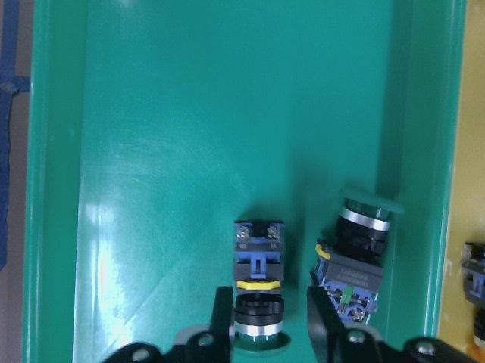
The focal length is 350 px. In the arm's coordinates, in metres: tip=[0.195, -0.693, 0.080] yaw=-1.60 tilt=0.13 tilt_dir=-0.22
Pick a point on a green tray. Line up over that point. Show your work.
Green tray: pixel (187, 117)
Where the gripper would land: (269, 305)
Error right in the picture ≈ -0.045 m
Error up in the picture ≈ 0.101 m
Picture right, in the arm's axes = (cos(yaw), sin(yaw)) = (cos(-1.60), sin(-1.60)) = (-0.029, -1.000)
Picture up, in the arm's axes = (-sin(yaw), cos(yaw)) = (1.000, -0.029)
Move = error right · picture right + error up · picture up = -0.045 · (-0.029, -1.000) + 0.101 · (1.000, -0.029) = (0.102, 0.042) m
Goal = tip + move = (0.195, -0.693) + (0.102, 0.042) = (0.297, -0.651) m
Length of the move = √(0.102² + 0.042²) = 0.110 m
Lined up already (within 0.02 m)? 0.110 ≥ 0.02, so no
